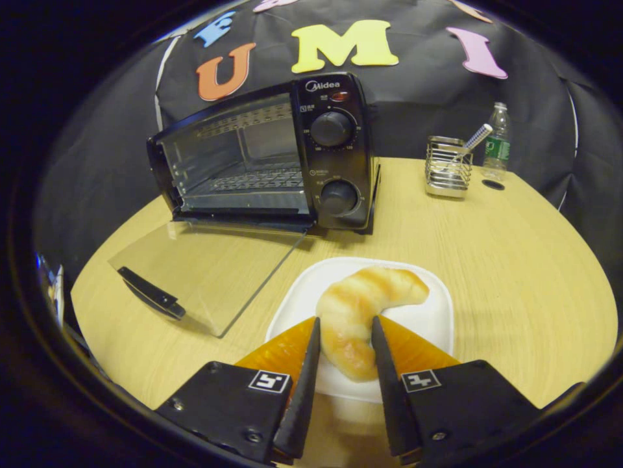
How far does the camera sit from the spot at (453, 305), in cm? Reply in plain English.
The spot at (453, 305) appears at a camera distance of 13.8 centimeters.
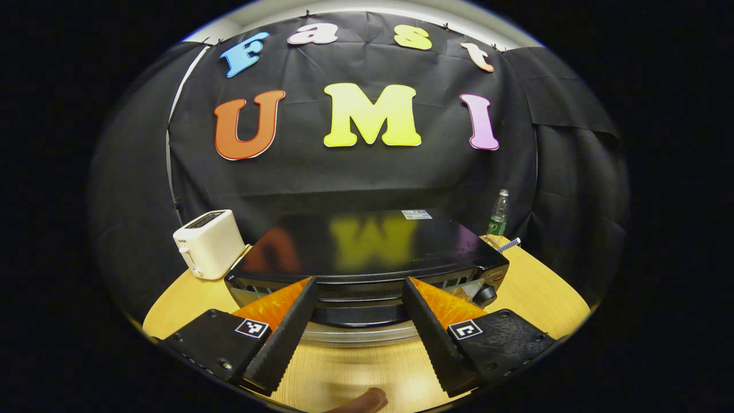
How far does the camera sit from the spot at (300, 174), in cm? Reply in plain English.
The spot at (300, 174) appears at a camera distance of 53.6 centimeters.
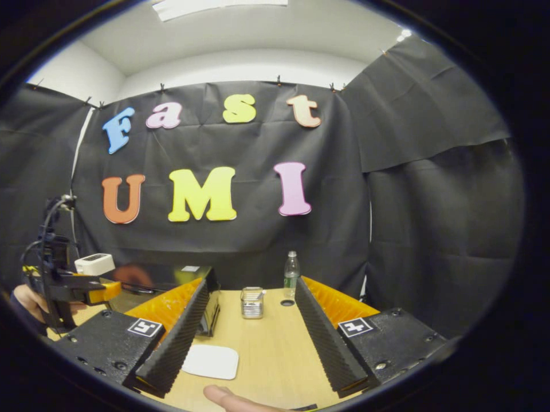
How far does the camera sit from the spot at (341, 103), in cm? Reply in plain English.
The spot at (341, 103) appears at a camera distance of 104.5 centimeters.
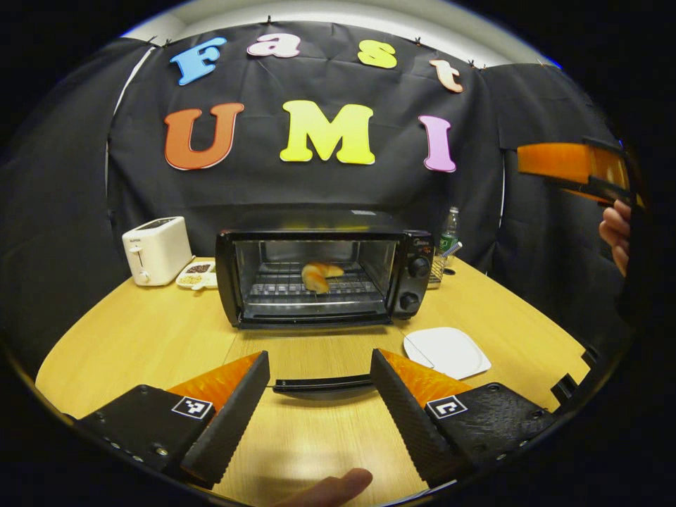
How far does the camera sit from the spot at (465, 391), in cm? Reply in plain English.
The spot at (465, 391) appears at a camera distance of 6.9 centimeters.
